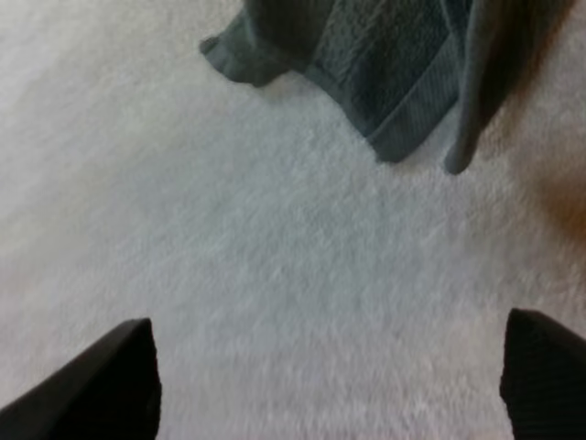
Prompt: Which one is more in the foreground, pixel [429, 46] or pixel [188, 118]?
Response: Closer: pixel [429, 46]

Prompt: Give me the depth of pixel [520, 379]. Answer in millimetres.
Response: Estimated at 101 millimetres.

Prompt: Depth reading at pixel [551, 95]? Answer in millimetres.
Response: About 228 millimetres from the camera.

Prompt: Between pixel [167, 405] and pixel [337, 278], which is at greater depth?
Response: It would be pixel [167, 405].

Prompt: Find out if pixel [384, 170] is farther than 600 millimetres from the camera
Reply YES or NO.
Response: NO

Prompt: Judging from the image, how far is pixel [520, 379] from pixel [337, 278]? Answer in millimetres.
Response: Looks like 181 millimetres.

